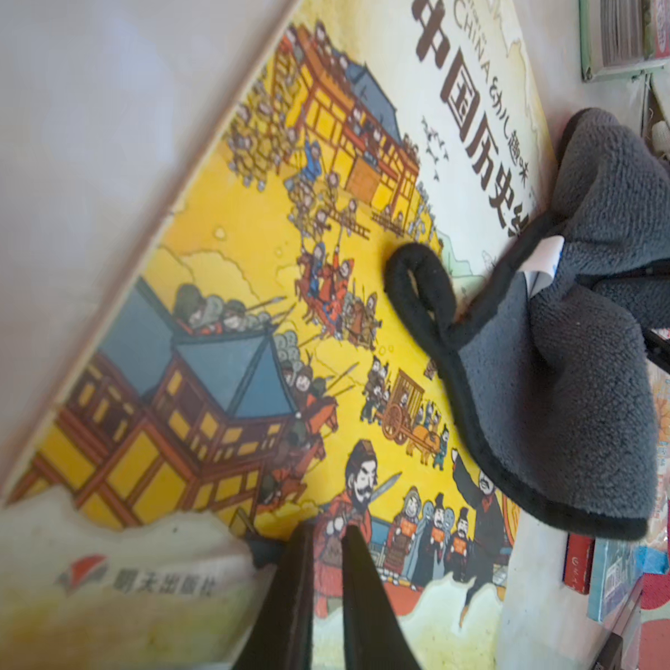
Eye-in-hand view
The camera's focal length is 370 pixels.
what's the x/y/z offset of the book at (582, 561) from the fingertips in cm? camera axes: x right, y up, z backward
(18.2, -10.6, -17.2)
